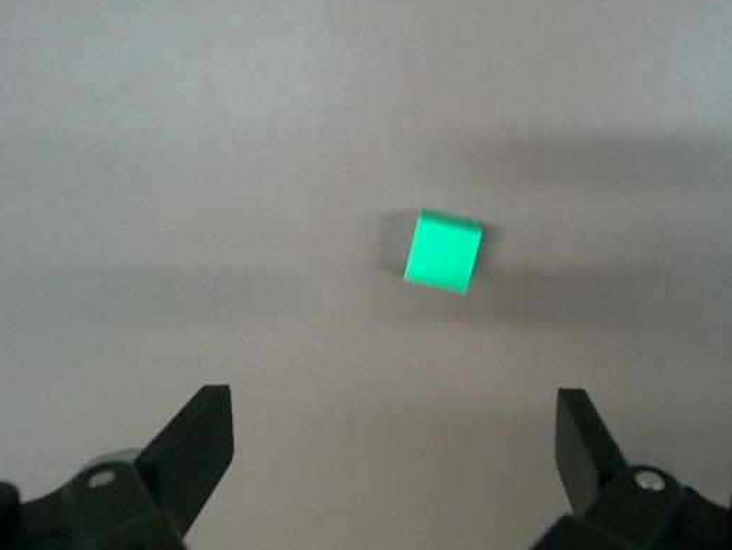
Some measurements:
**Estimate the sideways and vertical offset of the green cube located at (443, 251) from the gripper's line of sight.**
17 mm right, 31 mm up.

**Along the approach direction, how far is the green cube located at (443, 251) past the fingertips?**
131 mm.

